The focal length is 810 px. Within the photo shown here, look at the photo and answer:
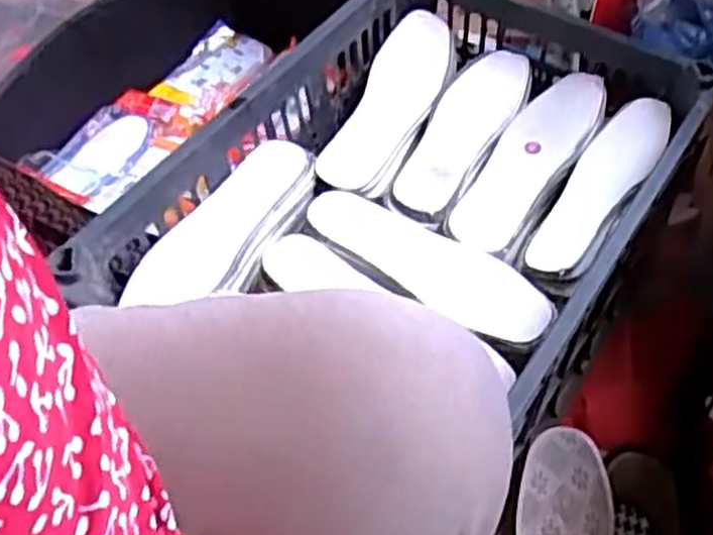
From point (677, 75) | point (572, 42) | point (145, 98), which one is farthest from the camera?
point (145, 98)

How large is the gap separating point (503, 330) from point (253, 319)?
12.47 inches

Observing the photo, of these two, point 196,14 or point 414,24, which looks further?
point 196,14

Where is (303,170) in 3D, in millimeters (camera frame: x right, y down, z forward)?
(-46, -85, 711)

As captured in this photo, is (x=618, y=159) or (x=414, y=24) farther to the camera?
(x=414, y=24)

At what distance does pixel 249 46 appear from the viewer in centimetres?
107.7

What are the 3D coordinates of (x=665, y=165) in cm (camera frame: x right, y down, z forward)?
(24.4, -8.1, 61.8)

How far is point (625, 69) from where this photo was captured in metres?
0.729

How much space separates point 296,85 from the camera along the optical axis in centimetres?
74.8

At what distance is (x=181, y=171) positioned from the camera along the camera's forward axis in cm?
65.5

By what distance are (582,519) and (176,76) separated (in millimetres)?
757

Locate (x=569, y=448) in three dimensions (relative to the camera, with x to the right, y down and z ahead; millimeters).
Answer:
(194, 165, 721)

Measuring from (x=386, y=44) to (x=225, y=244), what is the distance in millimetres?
274

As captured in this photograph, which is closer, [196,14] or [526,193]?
[526,193]

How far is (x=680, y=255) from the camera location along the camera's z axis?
888 mm

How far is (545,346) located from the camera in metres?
0.534

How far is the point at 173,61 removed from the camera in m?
1.094

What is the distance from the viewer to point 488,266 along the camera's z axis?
2.145 feet

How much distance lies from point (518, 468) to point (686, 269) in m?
0.308

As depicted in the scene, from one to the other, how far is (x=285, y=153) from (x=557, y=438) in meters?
0.356

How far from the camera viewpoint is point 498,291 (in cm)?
64.0

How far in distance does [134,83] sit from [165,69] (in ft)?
0.158

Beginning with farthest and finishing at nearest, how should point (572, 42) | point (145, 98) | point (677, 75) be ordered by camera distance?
point (145, 98)
point (572, 42)
point (677, 75)
